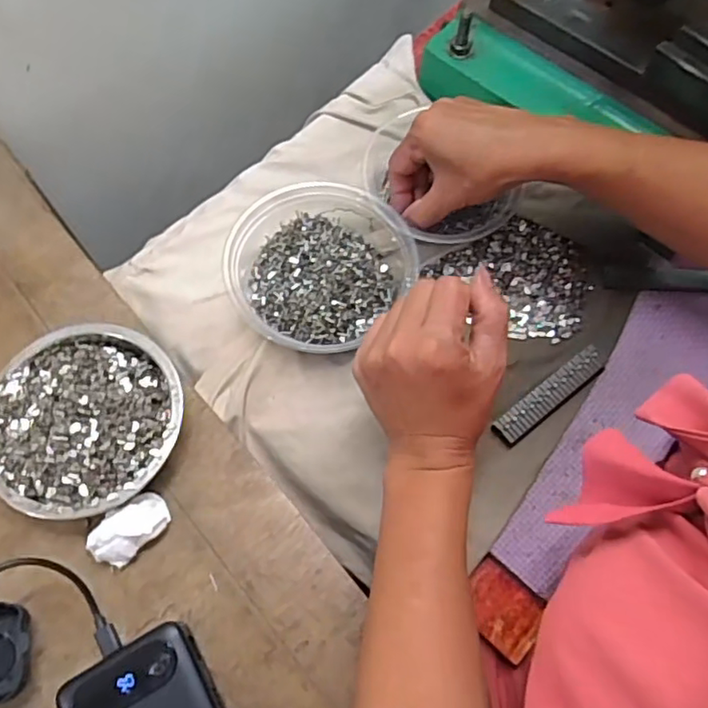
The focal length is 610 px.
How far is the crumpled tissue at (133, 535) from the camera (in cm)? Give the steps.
Edges: (94, 560), (163, 499)
True size ≈ 5.6 cm
Size in pixels = √((163 - 94)² + (560 - 499)²) = 92 px
Depth = focal length · true size / size in pixels = 610 · 5.6 / 92 = 37.1 cm
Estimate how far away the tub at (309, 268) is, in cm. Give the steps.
Edges: (221, 267), (419, 267)
True size ≈ 14.6 cm
Size in pixels = 419 - 221 = 198 px
Depth = focal length · true size / size in pixels = 610 · 14.6 / 198 = 45.0 cm
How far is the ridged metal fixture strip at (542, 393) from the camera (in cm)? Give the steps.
Edges: (498, 437), (599, 352)
True size ≈ 9.4 cm
Size in pixels = √((599 - 498)² + (437 - 352)²) = 132 px
Depth = focal length · true size / size in pixels = 610 · 9.4 / 132 = 43.4 cm
